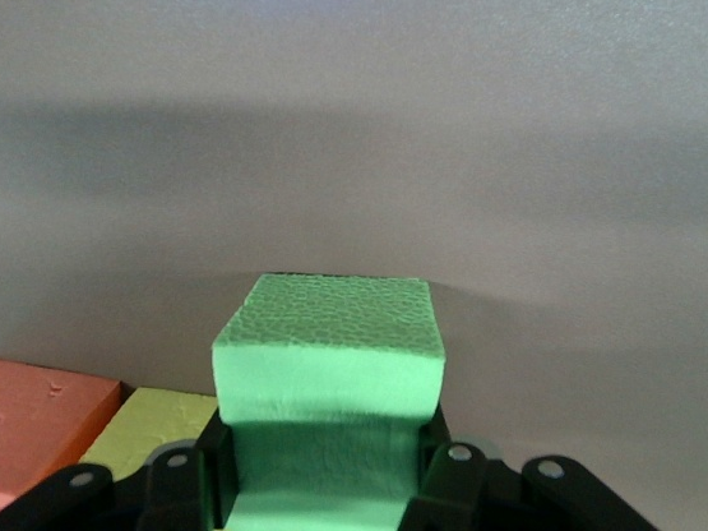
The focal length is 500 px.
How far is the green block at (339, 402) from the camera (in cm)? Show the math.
True size ≈ 5.5 cm
Edge pixels: (220, 402), (436, 402)
Size in pixels = 436 - 220 = 216 px
Depth = focal length * true size / size in pixels = 500 * 5.5 / 216 = 12.7 cm
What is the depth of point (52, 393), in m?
0.195
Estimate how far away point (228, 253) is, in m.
0.183
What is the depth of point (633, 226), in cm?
16.6
